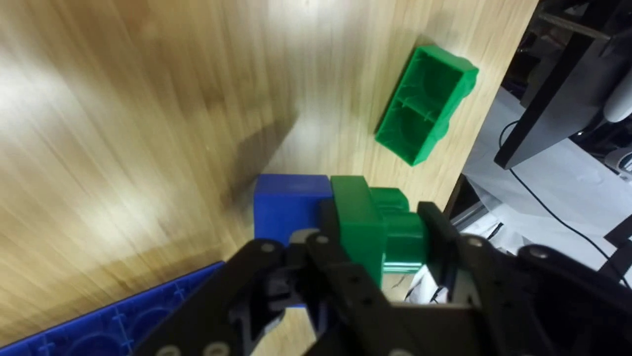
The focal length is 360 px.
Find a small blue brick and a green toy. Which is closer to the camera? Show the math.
Small blue brick: pixel (290, 194), depth ≈ 16.2 cm
Green toy: pixel (437, 82), depth ≈ 19.5 cm
Depths: 16.2 < 19.5
Closer: small blue brick
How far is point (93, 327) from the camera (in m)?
0.171
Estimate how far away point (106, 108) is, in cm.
11.8
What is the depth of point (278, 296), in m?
0.115
